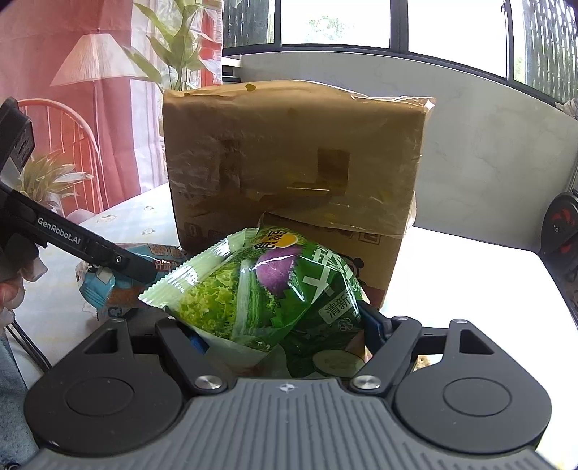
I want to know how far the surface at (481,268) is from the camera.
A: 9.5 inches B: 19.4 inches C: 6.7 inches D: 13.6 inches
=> D
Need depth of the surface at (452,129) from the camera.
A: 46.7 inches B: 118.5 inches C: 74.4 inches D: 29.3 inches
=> A
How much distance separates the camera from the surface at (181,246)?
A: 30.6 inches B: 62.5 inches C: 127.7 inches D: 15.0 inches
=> D
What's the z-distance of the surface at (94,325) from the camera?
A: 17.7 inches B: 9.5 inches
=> B
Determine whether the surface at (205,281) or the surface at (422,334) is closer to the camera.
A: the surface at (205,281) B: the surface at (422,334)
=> B
